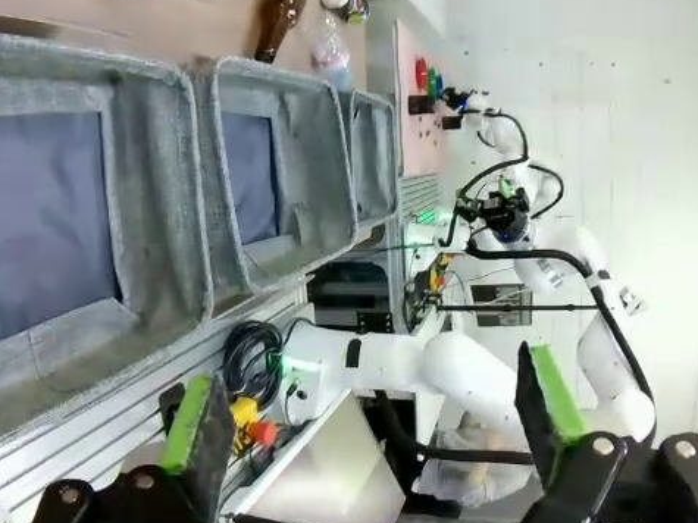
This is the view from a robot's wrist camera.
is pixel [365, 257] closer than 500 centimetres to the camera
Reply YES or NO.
YES
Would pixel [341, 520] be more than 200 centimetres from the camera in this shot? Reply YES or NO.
NO
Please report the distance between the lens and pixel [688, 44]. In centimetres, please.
roughly 289.8 centimetres
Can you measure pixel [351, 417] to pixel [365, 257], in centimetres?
roughly 101.8 centimetres
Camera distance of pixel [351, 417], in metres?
roughly 1.233 metres
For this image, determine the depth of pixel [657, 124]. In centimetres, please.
roughly 312.3 centimetres
